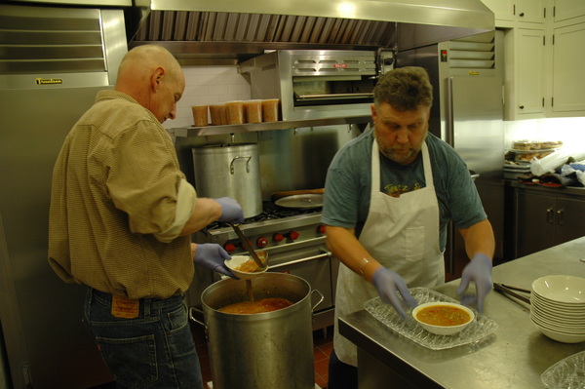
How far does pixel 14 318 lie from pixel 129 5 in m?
1.87

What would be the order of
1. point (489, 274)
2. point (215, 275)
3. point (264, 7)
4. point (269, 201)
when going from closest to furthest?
point (489, 274) < point (264, 7) < point (215, 275) < point (269, 201)

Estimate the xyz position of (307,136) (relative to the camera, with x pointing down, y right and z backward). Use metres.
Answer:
(-0.51, 0.13, -4.04)

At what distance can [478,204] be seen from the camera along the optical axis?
6.29 ft

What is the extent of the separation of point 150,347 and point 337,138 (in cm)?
280

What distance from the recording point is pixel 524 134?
5.09m

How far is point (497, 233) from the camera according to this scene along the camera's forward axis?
4664 mm

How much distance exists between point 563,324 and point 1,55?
9.32ft

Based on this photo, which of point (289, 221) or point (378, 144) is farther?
point (289, 221)

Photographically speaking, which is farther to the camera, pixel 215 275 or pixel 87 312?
pixel 215 275

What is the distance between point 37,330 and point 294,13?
231 cm

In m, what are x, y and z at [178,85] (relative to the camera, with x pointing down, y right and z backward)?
(-0.44, -0.46, -1.85)

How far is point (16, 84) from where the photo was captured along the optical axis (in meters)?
2.52

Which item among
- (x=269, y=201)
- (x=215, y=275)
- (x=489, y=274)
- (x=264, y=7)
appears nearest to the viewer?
(x=489, y=274)

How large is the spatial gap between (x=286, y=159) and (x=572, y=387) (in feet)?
10.1

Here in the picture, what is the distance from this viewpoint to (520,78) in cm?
460

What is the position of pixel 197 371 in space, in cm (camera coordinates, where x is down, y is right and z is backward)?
(74, -39, -190)

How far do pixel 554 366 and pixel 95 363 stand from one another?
2.53m

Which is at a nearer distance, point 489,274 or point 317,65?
point 489,274

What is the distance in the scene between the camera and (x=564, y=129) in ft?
16.7

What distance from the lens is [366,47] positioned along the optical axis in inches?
166

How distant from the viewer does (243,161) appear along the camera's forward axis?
125 inches

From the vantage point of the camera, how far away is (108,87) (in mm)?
2605
